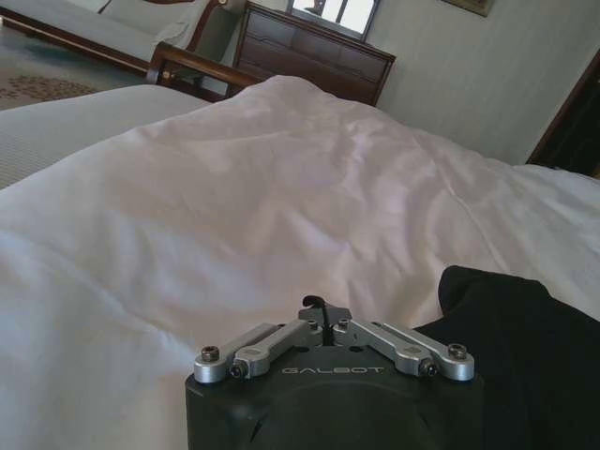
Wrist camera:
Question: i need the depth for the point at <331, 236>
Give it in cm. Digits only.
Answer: 37.3

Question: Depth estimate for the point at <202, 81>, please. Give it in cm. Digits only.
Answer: 322.8

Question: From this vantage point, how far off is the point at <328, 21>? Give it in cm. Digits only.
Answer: 304.9

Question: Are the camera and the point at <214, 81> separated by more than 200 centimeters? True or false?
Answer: true

